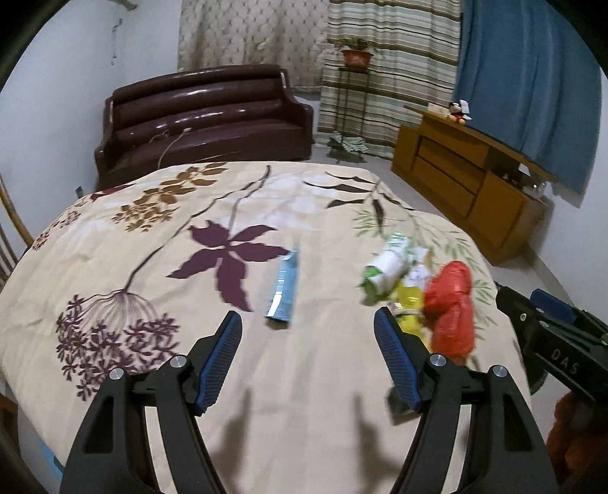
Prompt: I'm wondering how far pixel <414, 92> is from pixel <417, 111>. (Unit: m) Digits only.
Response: 0.55

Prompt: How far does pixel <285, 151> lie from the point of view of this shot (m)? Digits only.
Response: 1.91

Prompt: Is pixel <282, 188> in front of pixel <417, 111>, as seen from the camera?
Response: Yes

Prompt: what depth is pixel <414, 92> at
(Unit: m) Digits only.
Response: 1.71

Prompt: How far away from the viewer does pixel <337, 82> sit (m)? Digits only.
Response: 1.92

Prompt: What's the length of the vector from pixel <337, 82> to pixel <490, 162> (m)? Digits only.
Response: 1.72

